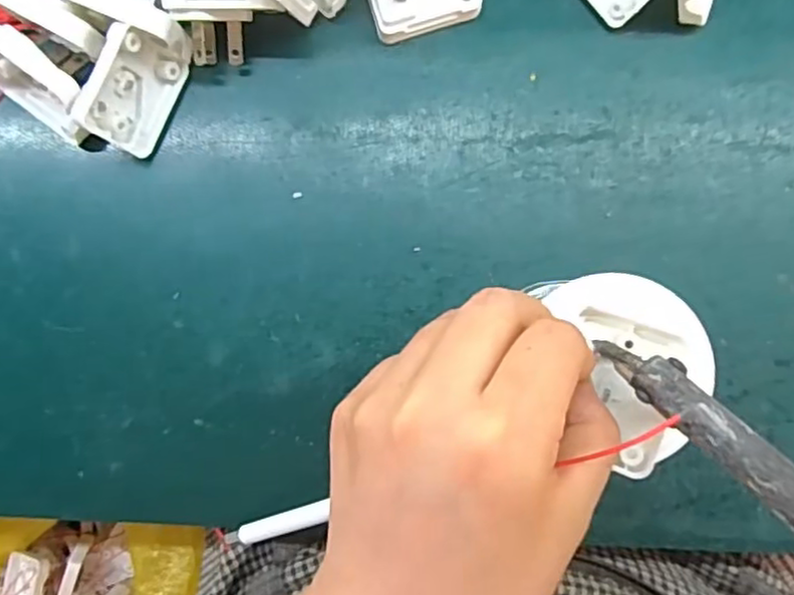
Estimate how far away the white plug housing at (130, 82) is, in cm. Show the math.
Edge pixels: (185, 33), (128, 154)
Real size: about 5.8 cm
Size in pixels = sqrt((185 - 128)^2 + (154 - 33)^2) = 134 px
Focal length: about 660 px
Distance = focal length * real size / size in pixels = 660 * 5.8 / 134 = 28.6 cm
